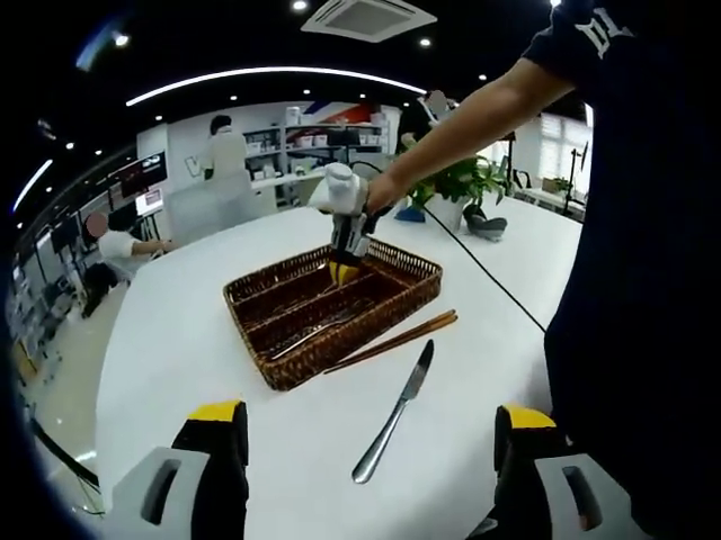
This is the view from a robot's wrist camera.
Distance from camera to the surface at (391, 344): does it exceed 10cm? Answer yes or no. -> Yes
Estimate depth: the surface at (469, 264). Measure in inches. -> 19.6in
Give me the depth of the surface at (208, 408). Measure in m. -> 0.078m
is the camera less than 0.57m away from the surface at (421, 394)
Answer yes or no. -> Yes
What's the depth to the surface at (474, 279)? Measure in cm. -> 44.6cm
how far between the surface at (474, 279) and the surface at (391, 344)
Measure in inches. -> 9.8in
